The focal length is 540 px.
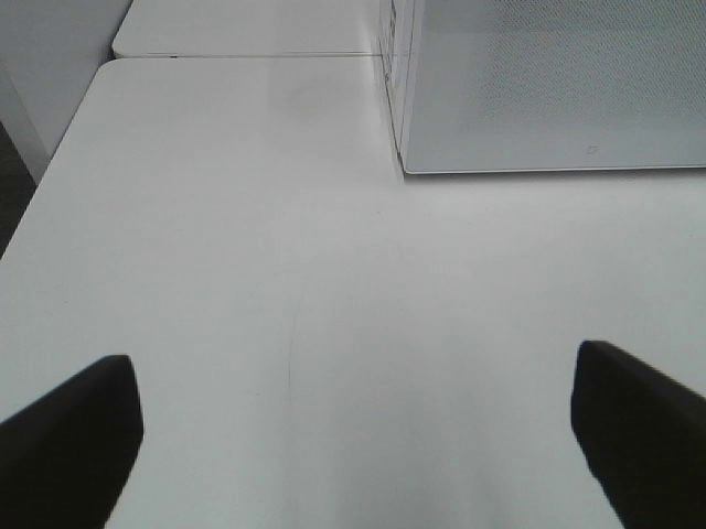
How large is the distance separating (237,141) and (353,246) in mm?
192

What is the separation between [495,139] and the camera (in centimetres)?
49.8

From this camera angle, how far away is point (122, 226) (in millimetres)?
494

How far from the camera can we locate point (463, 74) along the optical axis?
0.446 metres

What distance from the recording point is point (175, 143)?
1.885 ft

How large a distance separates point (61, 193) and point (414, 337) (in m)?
0.362

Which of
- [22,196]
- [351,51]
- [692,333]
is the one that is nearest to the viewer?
[692,333]

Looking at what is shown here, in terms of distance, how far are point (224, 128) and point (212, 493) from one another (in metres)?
0.381

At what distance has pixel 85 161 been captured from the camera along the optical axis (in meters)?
0.555

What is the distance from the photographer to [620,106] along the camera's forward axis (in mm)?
480

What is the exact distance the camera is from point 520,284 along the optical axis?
1.463 ft

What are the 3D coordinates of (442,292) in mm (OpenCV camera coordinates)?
(75, 43, 444)

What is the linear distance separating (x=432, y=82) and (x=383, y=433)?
276 millimetres

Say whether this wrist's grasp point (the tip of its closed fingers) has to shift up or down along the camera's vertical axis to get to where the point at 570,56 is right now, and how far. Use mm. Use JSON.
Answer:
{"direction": "up", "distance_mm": 180}

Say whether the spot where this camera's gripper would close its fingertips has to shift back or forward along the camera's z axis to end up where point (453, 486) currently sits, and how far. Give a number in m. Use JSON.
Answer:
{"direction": "forward", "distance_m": 0.221}

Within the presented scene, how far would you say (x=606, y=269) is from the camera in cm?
46.0

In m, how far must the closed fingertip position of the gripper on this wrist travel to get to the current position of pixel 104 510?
0.053

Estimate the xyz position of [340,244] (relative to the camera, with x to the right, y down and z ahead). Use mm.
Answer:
(-10, 3, 480)

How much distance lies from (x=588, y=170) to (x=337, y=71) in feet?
1.038

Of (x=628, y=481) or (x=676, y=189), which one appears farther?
(x=676, y=189)

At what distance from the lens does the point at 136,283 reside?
1.475 ft

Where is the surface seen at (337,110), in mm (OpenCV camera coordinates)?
(-16, -147, 616)

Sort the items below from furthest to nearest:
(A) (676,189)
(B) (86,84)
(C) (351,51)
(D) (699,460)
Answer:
(C) (351,51)
(B) (86,84)
(A) (676,189)
(D) (699,460)

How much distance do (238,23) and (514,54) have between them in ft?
1.481

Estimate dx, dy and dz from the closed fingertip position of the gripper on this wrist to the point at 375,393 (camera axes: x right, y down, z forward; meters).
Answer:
(0.017, 0.076, 0.263)

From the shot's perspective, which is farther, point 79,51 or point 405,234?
point 79,51

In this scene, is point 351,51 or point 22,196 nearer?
point 22,196
